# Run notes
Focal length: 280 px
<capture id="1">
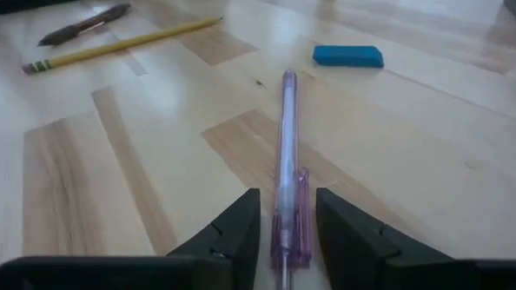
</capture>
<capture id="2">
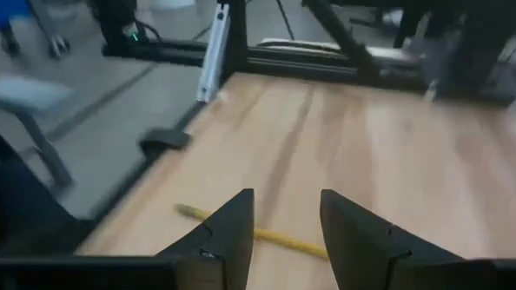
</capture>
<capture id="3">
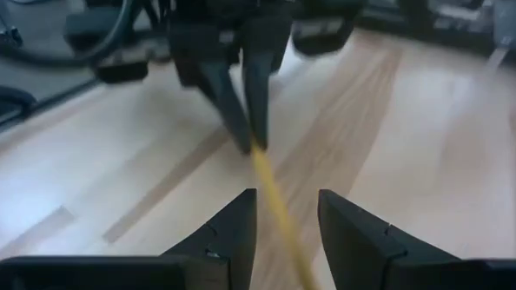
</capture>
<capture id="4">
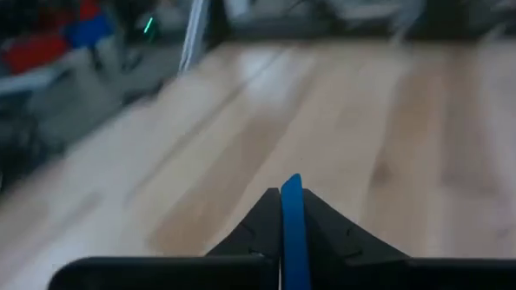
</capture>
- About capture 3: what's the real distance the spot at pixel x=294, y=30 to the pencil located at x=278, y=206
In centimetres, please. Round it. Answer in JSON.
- {"value_cm": 12}
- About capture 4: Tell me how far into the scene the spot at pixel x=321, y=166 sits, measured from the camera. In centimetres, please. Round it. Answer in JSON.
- {"value_cm": 22}
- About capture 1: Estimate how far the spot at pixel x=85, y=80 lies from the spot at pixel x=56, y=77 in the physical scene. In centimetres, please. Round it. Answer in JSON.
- {"value_cm": 3}
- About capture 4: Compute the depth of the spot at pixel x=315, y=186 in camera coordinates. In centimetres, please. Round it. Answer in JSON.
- {"value_cm": 20}
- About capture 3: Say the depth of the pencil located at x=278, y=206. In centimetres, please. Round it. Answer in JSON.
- {"value_cm": 16}
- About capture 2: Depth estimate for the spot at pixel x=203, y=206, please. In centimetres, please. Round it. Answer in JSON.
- {"value_cm": 27}
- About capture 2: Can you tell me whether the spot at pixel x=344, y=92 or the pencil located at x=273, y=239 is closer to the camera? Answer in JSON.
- {"value": "pencil located at x=273, y=239"}
